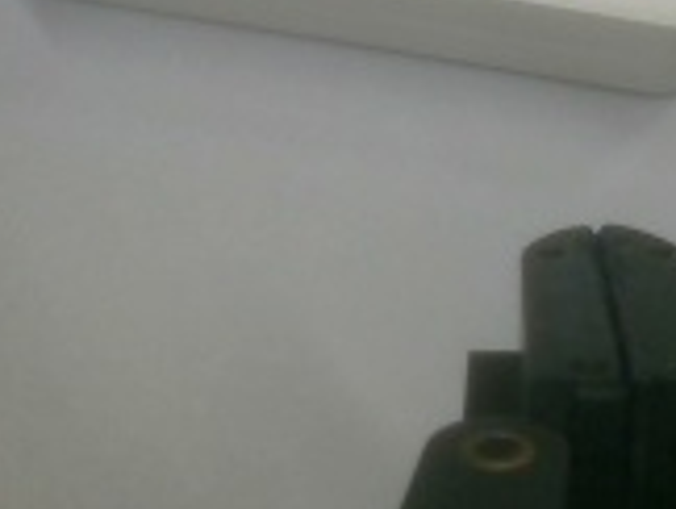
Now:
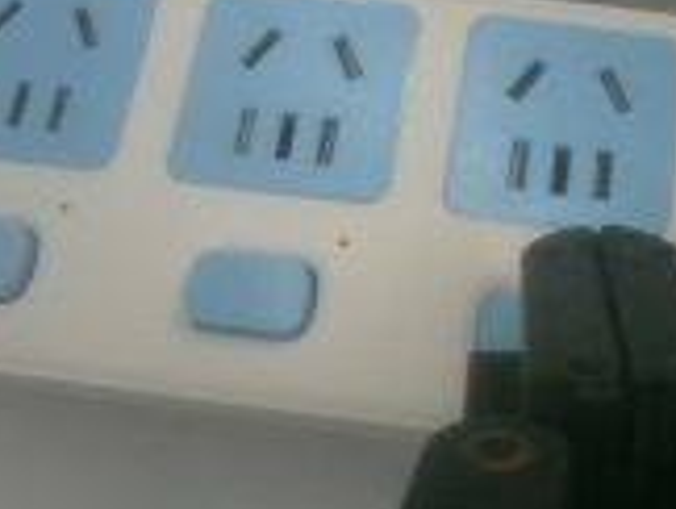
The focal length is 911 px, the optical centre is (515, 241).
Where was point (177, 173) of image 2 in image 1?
out of view
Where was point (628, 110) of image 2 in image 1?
out of view
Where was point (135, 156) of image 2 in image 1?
out of view
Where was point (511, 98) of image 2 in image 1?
out of view
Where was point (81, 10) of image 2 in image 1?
out of view
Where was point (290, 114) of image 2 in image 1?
out of view
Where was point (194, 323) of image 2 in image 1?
out of view
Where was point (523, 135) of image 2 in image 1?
out of view
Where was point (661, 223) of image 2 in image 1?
out of view
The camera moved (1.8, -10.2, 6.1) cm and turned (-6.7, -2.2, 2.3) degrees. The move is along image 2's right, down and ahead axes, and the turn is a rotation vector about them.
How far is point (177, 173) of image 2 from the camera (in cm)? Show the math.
Same point in image 1: out of view, so can't triangulate
Depth ~ 13.8 cm
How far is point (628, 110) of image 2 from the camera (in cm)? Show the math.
Same point in image 1: out of view, so can't triangulate
Depth ~ 14.3 cm
